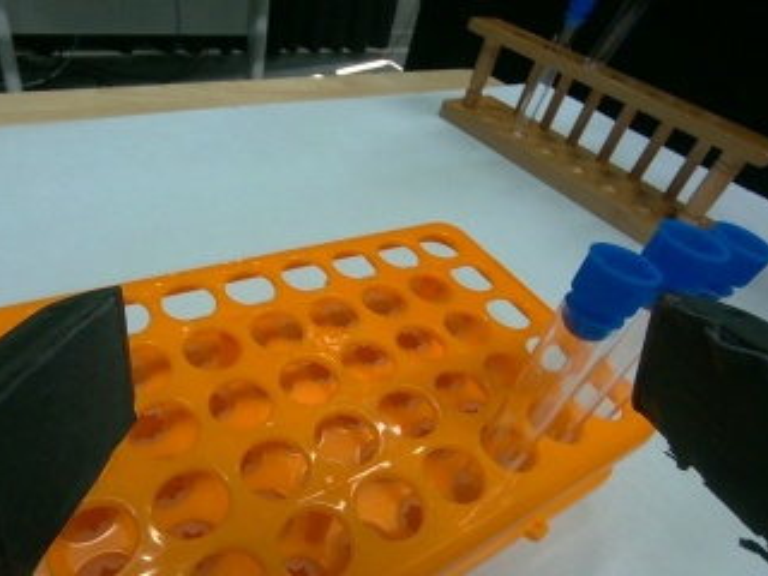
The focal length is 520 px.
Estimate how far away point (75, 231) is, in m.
0.270
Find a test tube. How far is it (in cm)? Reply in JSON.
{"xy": [618, 279], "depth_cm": 11.3}
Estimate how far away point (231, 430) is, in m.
0.144
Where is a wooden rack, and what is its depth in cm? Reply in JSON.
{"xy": [574, 169], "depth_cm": 41.2}
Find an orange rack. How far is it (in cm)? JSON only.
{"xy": [332, 354], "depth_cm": 17.2}
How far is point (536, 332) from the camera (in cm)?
19.9
